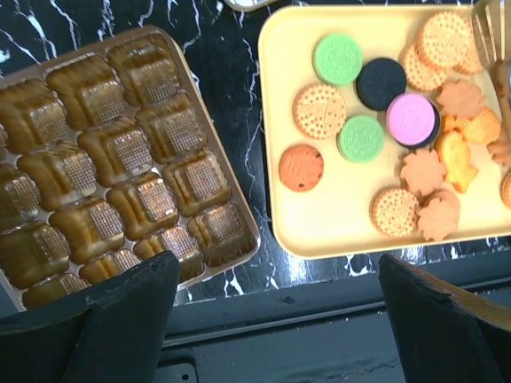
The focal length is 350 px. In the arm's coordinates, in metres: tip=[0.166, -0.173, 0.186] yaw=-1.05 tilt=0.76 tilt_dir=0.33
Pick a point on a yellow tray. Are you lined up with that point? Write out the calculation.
Yellow tray: pixel (293, 212)
Where the gripper would land, going straight down: (255, 221)
Offset right in the image ≈ 0.041 m
Offset up in the image ≈ 0.001 m
Image right, in the arm's axes = (cos(yaw), sin(yaw)) = (cos(-1.05), sin(-1.05)) = (0.498, -0.867)
Image up, in the arm's axes = (-sin(yaw), cos(yaw)) = (0.867, 0.498)
Move = offset right · image right + offset up · image up = 0.041 · (0.498, -0.867) + 0.001 · (0.867, 0.498) = (0.021, -0.035) m
New position = tip + move = (0.166, -0.173) + (0.021, -0.035) = (0.187, -0.208) m
Distance to move = √(0.021² + (-0.035)²) = 0.041 m
Lined up (within 0.02 m)? 0.041 ≥ 0.02, so no
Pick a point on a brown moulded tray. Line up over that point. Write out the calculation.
Brown moulded tray: pixel (114, 169)
Where the gripper would land, going straight down: (255, 221)
Offset right in the image ≈ -0.110 m
Offset up in the image ≈ 0.039 m
Image right, in the arm's axes = (cos(yaw), sin(yaw)) = (cos(-1.05), sin(-1.05)) = (0.498, -0.867)
Image up, in the arm's axes = (-sin(yaw), cos(yaw)) = (0.867, 0.498)
Move = offset right · image right + offset up · image up = -0.110 · (0.498, -0.867) + 0.039 · (0.867, 0.498) = (-0.021, 0.115) m
New position = tip + move = (0.166, -0.173) + (-0.021, 0.115) = (0.145, -0.058) m
Distance to move = √((-0.021)² + 0.115²) = 0.117 m
Already lined up (within 0.02 m)? 0.117 ≥ 0.02, so no
